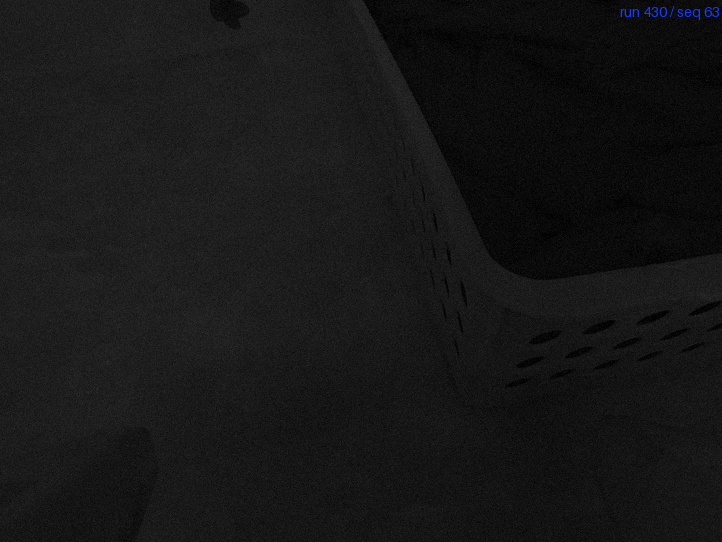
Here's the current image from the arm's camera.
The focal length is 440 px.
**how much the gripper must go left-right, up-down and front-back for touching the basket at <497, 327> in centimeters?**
right: 3.0 centimetres, up: 1.6 centimetres, forward: 2.1 centimetres

